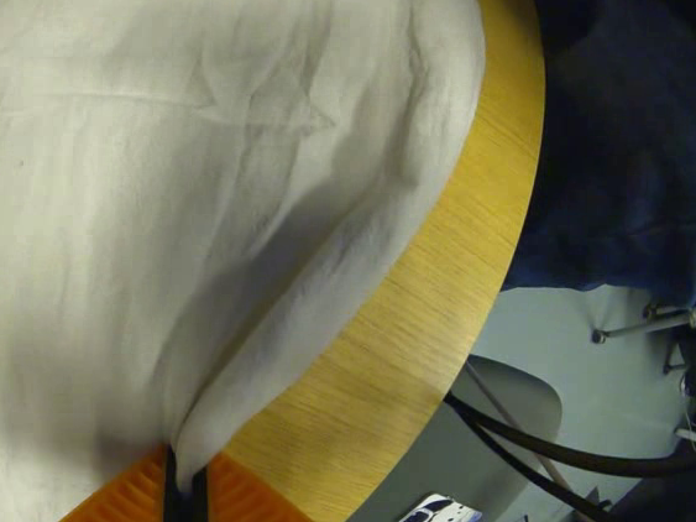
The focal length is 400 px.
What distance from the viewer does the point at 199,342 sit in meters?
0.120

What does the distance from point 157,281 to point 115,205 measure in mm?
32

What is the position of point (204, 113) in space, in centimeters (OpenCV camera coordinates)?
(-4.5, -5.9, 12.2)

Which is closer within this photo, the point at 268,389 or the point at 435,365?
the point at 268,389

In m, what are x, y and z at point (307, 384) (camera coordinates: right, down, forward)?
(-0.012, 0.047, 0.129)

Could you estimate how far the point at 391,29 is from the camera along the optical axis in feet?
0.495

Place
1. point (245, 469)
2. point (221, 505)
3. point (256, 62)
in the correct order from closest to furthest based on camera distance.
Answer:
point (221, 505), point (245, 469), point (256, 62)

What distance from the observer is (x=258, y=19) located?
0.132m

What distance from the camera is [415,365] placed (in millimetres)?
143

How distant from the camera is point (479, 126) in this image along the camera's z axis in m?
0.160

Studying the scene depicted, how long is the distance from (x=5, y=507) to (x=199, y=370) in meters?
0.119

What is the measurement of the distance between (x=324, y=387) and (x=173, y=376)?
52mm

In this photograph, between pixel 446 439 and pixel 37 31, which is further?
pixel 446 439

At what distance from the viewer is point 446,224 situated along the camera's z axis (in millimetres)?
149

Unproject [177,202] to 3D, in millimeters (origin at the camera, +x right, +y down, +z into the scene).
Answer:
(-54, -23, 118)

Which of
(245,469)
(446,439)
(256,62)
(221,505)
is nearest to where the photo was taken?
(221,505)

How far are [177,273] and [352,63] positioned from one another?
115mm

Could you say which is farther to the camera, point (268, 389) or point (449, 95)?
point (449, 95)

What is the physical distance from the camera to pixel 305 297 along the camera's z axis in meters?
0.128

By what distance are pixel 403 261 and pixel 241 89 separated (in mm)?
89

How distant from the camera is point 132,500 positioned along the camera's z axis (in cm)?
8.1

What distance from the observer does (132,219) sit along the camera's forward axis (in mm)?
113

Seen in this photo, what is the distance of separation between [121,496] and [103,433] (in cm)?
3.4
